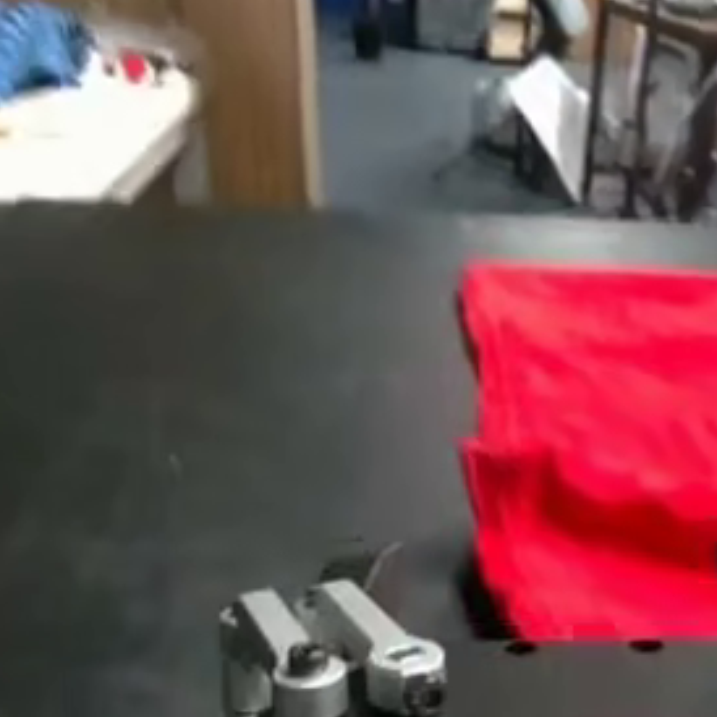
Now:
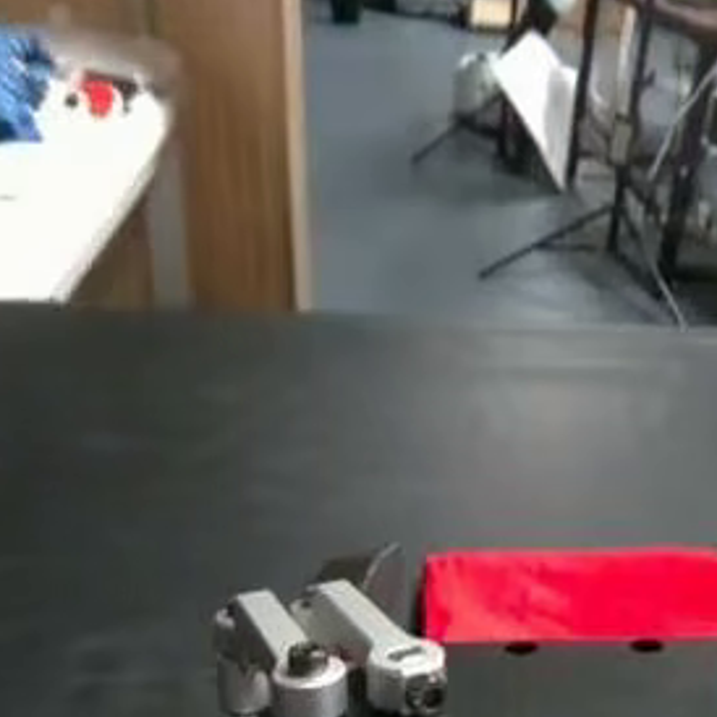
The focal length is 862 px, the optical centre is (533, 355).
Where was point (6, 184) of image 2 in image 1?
[53, 124]
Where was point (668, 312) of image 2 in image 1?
hidden
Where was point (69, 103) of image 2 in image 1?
[107, 71]
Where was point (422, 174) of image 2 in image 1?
[441, 188]
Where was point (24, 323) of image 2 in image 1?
[69, 221]
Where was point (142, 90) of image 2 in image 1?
[172, 67]
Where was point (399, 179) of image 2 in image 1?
[418, 192]
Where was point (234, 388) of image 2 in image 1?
[246, 253]
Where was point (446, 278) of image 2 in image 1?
hidden
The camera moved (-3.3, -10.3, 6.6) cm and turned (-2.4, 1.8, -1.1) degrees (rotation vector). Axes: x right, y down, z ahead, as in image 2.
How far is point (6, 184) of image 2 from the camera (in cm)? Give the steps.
In image 1: (53, 124)
Lens distortion: small
With the camera's turn undone = (53, 124) rotated by (2.4, -1.8, 1.1) degrees = (16, 70)
Parallax in y = 70 − 184 = -114 px
Pixels from centre = 70 − 355 = -285 px
Depth = (focal length × move down − pixels from centre × move ahead) ÷ parallax = (862 × (-10.3) − (-285) × 6.6) ÷ (-114) = (-8878.6 − (-1881)) ÷ (-114) = -6997.6 ÷ (-114) = 61.4 cm
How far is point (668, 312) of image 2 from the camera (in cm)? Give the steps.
In image 1: hidden, so can't triangulate
Depth by eye ≈ 245.0 cm
